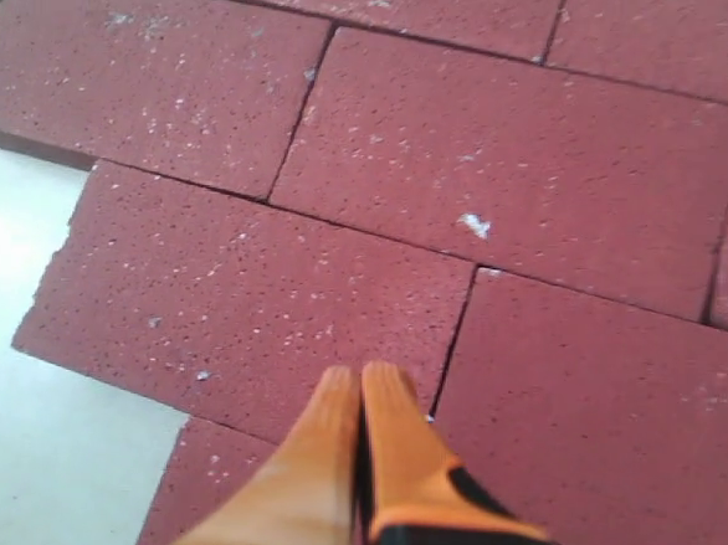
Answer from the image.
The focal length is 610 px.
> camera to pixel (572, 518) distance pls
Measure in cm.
29.5
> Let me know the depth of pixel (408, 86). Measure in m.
0.355
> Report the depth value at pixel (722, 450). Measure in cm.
29.2
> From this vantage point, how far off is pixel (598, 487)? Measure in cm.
29.6
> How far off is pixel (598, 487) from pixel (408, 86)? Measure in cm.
23.5
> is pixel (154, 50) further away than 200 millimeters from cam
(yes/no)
yes
